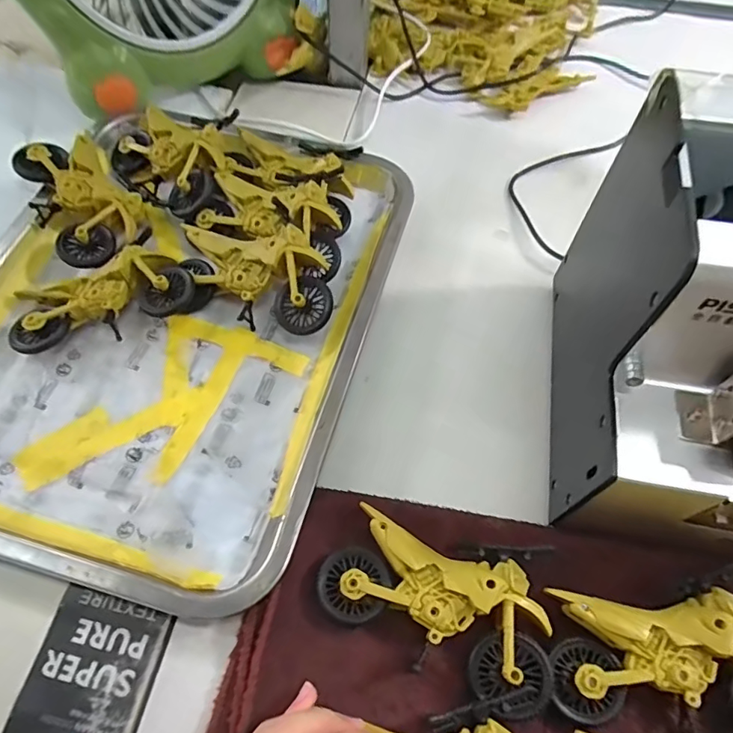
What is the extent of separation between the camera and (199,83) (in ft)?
1.557

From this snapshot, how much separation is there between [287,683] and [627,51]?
62.1cm

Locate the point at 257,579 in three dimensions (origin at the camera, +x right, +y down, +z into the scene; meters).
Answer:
(-0.055, 0.108, 0.236)

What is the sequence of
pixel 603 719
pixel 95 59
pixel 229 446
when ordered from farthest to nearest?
pixel 95 59, pixel 229 446, pixel 603 719

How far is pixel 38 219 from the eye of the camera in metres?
0.357

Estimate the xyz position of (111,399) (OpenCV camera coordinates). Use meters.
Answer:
(-0.158, 0.023, 0.301)

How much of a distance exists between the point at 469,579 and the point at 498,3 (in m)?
0.538

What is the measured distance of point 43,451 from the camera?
0.925ft

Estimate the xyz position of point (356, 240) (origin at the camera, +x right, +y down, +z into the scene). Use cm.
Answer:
(-0.9, -8.9, 38.7)

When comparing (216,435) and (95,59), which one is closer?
(216,435)

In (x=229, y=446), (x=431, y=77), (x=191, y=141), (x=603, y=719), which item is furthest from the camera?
(x=431, y=77)

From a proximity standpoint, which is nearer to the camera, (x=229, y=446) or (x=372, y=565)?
(x=372, y=565)

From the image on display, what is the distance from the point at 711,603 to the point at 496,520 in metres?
0.106

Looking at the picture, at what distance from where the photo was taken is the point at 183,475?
0.278m

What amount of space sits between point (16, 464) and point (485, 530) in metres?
0.270

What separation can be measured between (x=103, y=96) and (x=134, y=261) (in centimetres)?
18.3

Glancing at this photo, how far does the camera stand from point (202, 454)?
0.285 metres

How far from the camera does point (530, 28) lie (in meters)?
0.516

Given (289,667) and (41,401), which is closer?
(289,667)

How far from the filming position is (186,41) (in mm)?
453

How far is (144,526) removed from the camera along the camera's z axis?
0.257m

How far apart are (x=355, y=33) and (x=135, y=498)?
42.0cm

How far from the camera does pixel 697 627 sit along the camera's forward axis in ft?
0.747
